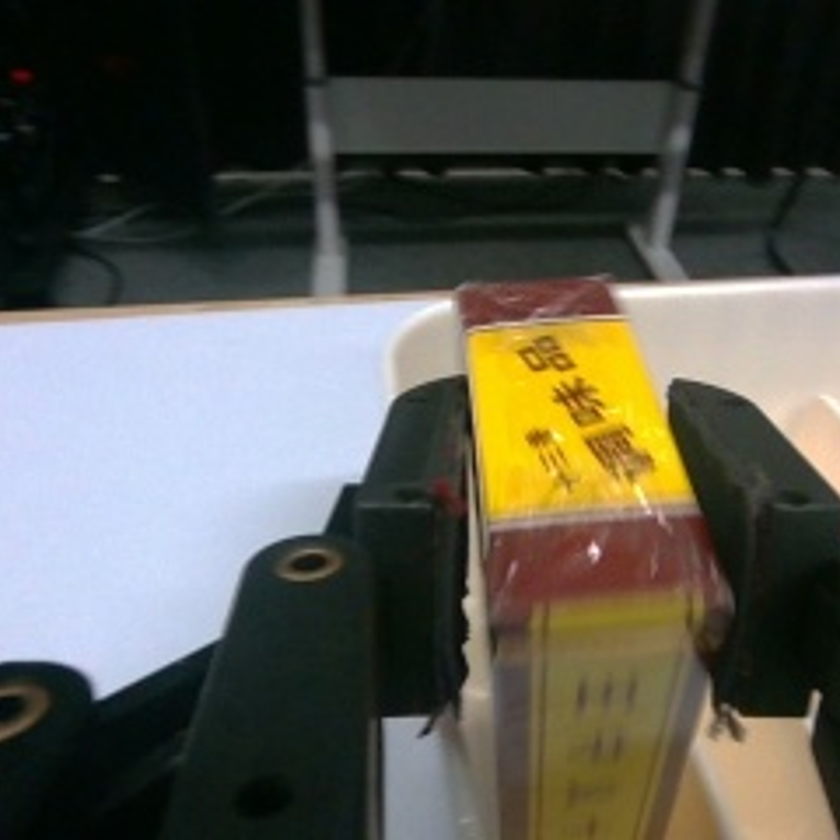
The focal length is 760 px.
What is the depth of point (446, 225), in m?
1.934
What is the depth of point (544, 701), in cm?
7.2
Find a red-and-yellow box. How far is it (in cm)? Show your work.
Position in the image: (579, 526)
Edges: (484, 569), (707, 551)
Size in pixels = √((707 - 484)² + (569 - 551)²) = 224 px
True size ≈ 2.0 cm
Depth = focal length · true size / size in pixels = 760 · 2.0 / 224 = 6.8 cm
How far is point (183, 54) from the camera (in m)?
1.331
